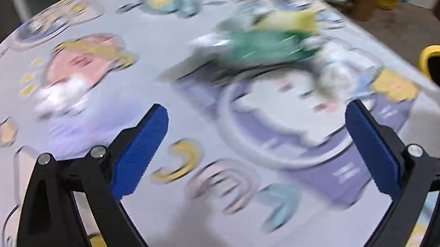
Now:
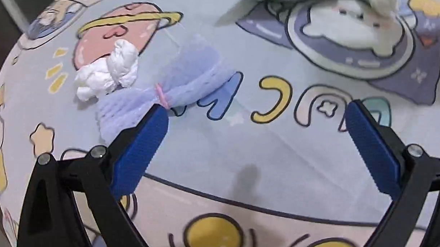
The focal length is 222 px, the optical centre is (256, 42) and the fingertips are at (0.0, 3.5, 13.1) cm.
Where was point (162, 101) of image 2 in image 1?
[91, 138]
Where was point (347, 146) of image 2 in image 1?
[231, 226]
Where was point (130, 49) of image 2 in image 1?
[80, 84]
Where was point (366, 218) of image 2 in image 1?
out of view
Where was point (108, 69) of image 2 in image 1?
[61, 96]
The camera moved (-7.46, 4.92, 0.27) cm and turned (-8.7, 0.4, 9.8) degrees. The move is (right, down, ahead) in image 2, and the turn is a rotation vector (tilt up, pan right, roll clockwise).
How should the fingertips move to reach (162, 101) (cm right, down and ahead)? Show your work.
Match in image 1: (91, 138)
Lens distortion: too large to triangulate
Depth by eye ≈ 18.9 cm
Right of the camera ≈ -8.7 cm
Down from the camera ≈ 5.5 cm
Offset = (right, down, depth) - fingertips = (-8.7, 5.5, 18.9) - (0.0, 3.5, 13.1) = (-8.7, 2.0, 5.8) cm
Would closing now pinch that exact spot? no
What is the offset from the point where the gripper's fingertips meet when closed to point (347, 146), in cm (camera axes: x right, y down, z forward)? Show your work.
Match in image 1: (231, 226)
Lens distortion: too large to triangulate
Depth by eye ≈ 16.2 cm
Right of the camera ≈ 7.7 cm
Down from the camera ≈ 8.8 cm
Offset = (right, down, depth) - fingertips = (7.7, 8.8, 16.2) - (0.0, 3.5, 13.1) = (7.7, 5.3, 3.1) cm
Would closing now pinch that exact spot? no
